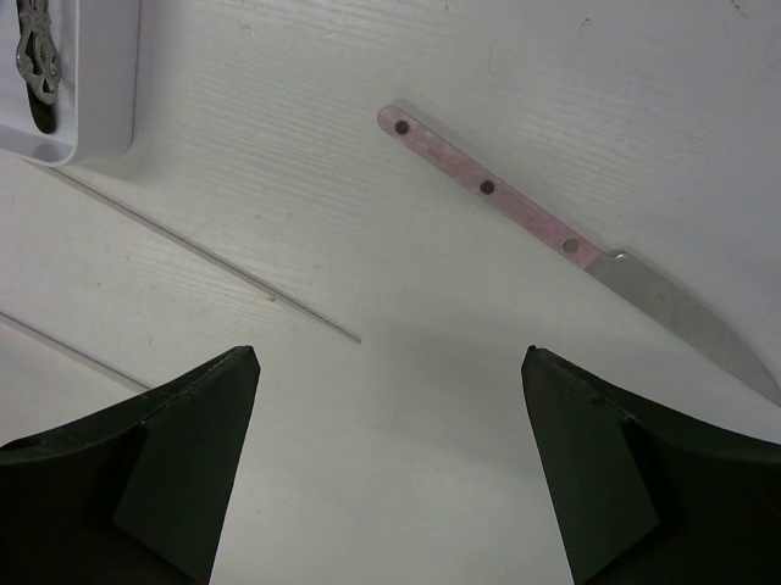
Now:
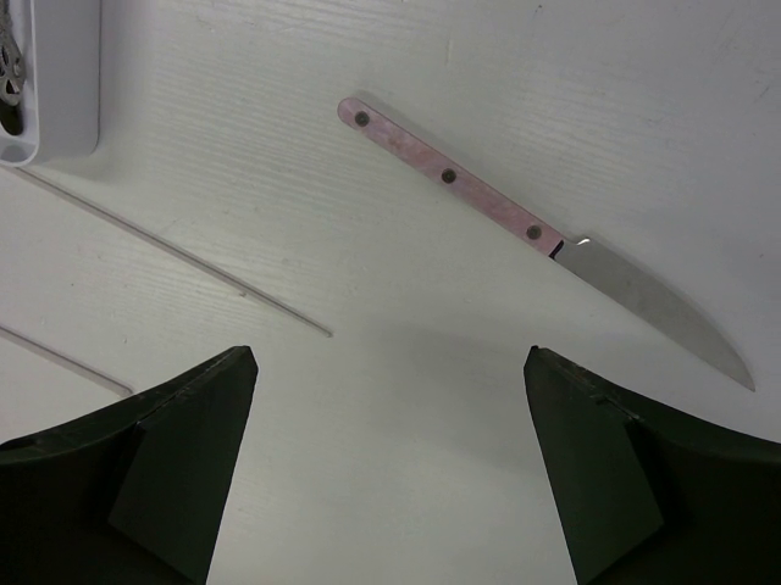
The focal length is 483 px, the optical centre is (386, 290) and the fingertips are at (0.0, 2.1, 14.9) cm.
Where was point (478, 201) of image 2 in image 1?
[516, 213]
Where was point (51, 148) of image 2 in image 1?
[86, 148]
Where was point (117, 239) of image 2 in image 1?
[147, 240]
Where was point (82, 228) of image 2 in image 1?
[111, 228]
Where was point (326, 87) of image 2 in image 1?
[365, 94]
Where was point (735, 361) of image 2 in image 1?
[767, 379]
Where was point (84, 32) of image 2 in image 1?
[123, 32]
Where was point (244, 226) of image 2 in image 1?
[276, 230]
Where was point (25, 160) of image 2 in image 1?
[60, 160]
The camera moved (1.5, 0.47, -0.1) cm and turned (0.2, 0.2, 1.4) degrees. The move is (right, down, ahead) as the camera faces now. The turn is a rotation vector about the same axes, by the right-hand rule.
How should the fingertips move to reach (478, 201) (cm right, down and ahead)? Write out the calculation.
In image 1: (516, 213)
Lens distortion: small
With the camera's turn undone = (516, 213) rotated by (-0.2, -0.2, -1.4) degrees = (512, 212)
Shift in x = 512 − 478 = 34 px
Pixels from centre = 512 − 386 = 126 px
Depth = (focal length × move right − pixels from centre × move ahead) / shift = (483 × 1.5 − 126 × (-0.1)) / 34 = (724.5 − (-12.6)) / 34 = 737.1 / 34 = 21.7 cm
Right of the camera = (x − centre x) × depth / focal length = (478 − 386) × 21.7 / 483 = 4.1 cm
Down from the camera = (y − centre y) × depth / focal length = (201 − 290) × 21.7 / 483 = -4.0 cm
From the fingertips = (right, down, depth) − fingertips = (4.1, -4.0, 21.7) − (0.0, 2.1, 14.9) = (4.1, -6.1, 6.8) cm
Between the fingers? no
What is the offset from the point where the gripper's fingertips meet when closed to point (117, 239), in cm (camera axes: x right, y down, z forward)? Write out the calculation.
In image 1: (147, 240)
Lens distortion: small
With the camera's turn undone = (147, 240) rotated by (-0.2, -0.2, -1.4) degrees = (144, 247)
Shift in x = 144 − 117 = 27 px
Pixels from centre = 144 − 386 = -242 px
Depth = (focal length × move right − pixels from centre × move ahead) / shift = (483 × 1.5 − (-242) × (-0.1)) / 27 = (724.5 − 24.2) / 27 = 700.3 / 27 = 25.9 cm
Right of the camera ≈ -14.6 cm
Down from the camera ≈ -2.8 cm
From the fingertips = (right, down, depth) − fingertips = (-14.6, -2.8, 25.9) − (0.0, 2.1, 14.9) = (-14.6, -4.9, 11.0) cm
Between the fingers? no
